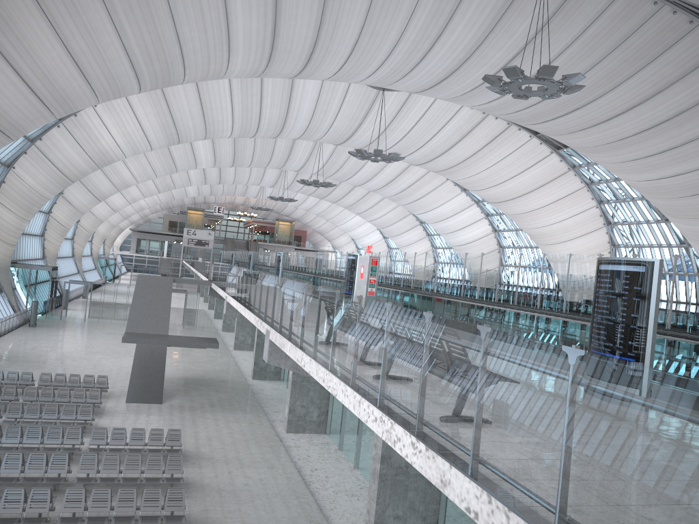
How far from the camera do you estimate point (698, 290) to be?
393 inches

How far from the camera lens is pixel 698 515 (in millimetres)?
2444

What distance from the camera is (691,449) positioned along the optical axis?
8.22ft

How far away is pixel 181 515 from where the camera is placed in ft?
45.3

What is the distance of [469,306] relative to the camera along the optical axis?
46.8ft

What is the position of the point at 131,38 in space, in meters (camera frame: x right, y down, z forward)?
(-8.91, -9.13, 24.73)

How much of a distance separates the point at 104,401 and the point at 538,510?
946 inches

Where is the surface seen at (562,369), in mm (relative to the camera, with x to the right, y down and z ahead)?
(1182, 597, 3364)

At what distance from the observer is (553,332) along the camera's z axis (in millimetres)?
11113

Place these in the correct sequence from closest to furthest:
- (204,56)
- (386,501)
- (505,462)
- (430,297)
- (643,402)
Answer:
(643,402) < (505,462) < (386,501) < (430,297) < (204,56)

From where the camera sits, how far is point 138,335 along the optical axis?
23.7 meters

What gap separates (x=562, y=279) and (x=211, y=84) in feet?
108

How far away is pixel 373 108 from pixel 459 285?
96.3ft

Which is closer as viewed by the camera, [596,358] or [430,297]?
[596,358]

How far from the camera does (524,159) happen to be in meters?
48.7

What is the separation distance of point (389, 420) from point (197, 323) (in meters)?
51.2

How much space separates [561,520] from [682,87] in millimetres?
32884

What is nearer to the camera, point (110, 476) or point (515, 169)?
point (110, 476)

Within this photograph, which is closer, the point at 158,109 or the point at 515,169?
the point at 158,109

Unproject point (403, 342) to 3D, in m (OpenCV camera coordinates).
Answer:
(0.50, 0.74, 5.61)

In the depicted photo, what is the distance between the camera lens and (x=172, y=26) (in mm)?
24927

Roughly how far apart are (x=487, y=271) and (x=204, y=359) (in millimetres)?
24072

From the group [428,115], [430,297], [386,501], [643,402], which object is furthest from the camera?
[428,115]
